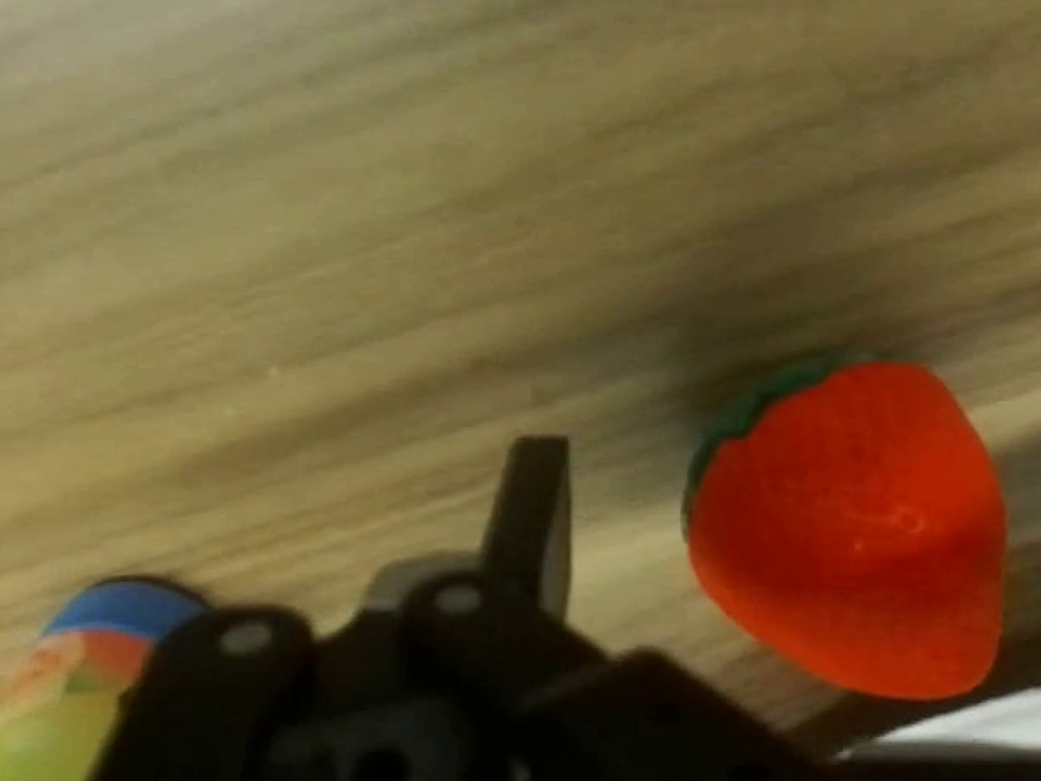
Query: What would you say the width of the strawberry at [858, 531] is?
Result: 4.4 cm
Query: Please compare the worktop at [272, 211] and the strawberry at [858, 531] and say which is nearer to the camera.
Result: The strawberry
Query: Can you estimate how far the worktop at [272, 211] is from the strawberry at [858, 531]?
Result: 9.7 cm
